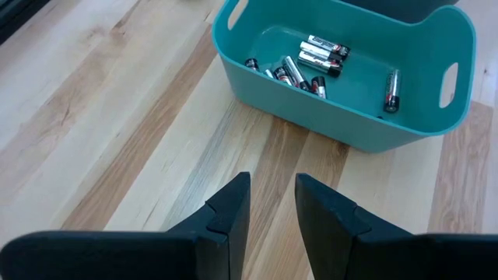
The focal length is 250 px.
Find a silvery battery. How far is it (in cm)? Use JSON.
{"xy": [338, 49], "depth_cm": 27.9}
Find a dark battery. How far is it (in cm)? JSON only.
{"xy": [253, 62], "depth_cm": 27.1}
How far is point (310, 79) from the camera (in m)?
0.28
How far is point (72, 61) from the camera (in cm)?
28.6
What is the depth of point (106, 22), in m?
0.31
